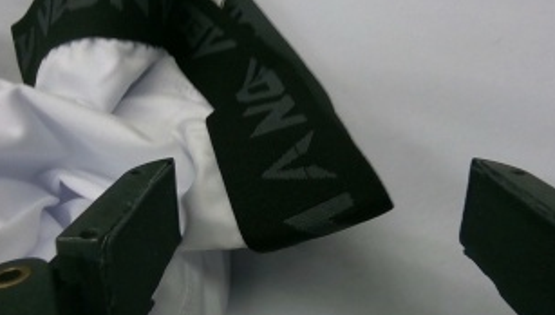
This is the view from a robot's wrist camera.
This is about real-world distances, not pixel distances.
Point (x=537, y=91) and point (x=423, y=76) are 4.7 cm apart.
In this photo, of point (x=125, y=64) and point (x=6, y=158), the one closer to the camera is point (x=6, y=158).
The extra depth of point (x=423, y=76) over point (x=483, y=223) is 9.1 cm.
